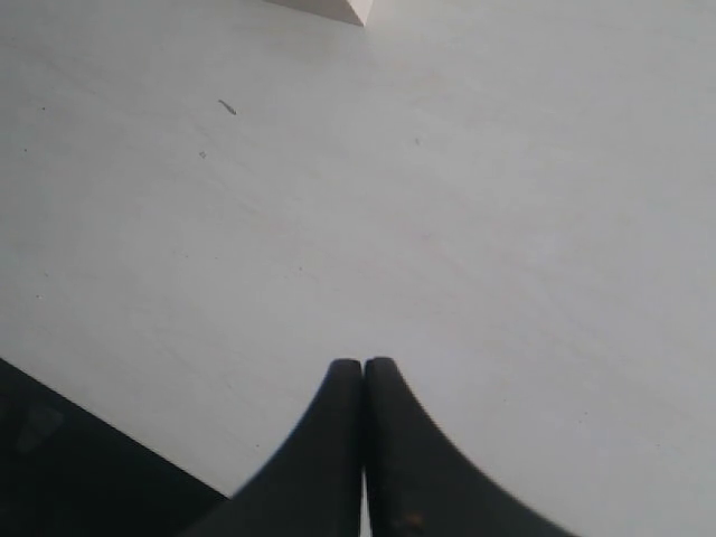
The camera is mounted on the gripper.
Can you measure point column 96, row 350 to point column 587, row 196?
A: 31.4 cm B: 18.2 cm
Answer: A: 31.4 cm
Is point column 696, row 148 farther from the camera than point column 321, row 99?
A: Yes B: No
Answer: B: No
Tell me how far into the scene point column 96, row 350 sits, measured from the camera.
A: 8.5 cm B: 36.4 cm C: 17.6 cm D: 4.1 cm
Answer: B: 36.4 cm
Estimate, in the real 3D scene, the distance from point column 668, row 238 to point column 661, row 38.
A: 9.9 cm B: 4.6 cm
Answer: A: 9.9 cm
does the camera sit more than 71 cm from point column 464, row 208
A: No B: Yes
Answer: A: No
